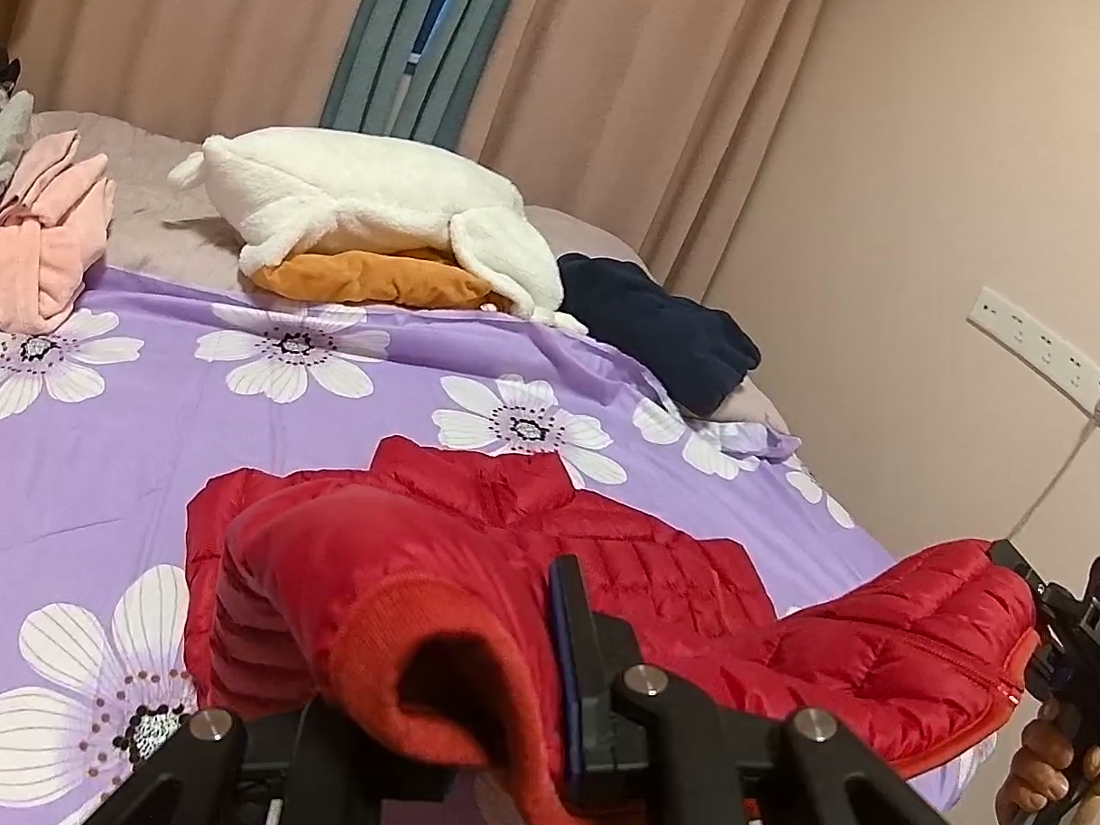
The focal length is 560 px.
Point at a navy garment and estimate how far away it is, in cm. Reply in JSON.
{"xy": [661, 332], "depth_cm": 78.9}
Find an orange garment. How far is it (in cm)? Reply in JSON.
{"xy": [380, 279], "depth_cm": 64.7}
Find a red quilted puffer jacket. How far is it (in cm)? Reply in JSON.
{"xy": [635, 565], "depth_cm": 45.4}
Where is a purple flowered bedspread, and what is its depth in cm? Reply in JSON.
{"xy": [67, 458], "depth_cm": 35.1}
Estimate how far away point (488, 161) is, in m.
1.342
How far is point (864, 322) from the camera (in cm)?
116.8
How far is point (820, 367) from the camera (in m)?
1.295
